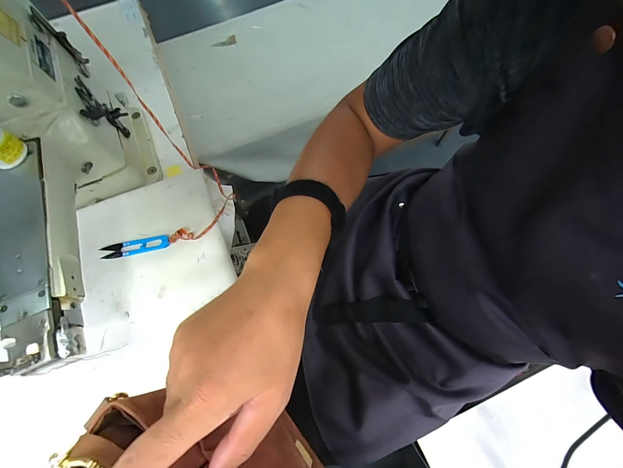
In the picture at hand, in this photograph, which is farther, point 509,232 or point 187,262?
point 187,262

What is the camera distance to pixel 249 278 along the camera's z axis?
200 mm

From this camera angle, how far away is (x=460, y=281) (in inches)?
13.50

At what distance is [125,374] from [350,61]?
3.715 feet

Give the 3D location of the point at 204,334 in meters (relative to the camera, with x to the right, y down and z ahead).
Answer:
(-0.069, 0.065, 0.173)

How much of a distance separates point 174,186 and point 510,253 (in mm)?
440

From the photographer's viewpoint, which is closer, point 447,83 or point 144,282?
point 447,83

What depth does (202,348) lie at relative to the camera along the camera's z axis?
16.5 centimetres

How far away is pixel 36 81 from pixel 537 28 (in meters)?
0.452

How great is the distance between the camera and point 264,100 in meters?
0.920

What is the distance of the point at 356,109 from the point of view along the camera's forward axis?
0.303m

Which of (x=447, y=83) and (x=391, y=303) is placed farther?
(x=391, y=303)

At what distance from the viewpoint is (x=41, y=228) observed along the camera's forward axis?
265 millimetres

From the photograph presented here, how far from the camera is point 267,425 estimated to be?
0.578ft

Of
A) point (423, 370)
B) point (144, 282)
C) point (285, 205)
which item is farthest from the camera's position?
point (423, 370)

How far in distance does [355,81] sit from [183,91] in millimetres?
671

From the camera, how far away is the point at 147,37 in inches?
21.18

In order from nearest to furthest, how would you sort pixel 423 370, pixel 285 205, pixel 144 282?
1. pixel 285 205
2. pixel 144 282
3. pixel 423 370

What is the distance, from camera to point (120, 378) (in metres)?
0.340

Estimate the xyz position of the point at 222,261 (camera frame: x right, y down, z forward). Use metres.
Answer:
(-0.130, 0.040, 0.389)

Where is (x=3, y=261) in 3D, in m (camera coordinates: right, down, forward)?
(-0.290, 0.026, 0.253)

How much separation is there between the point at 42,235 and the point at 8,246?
2.9 cm
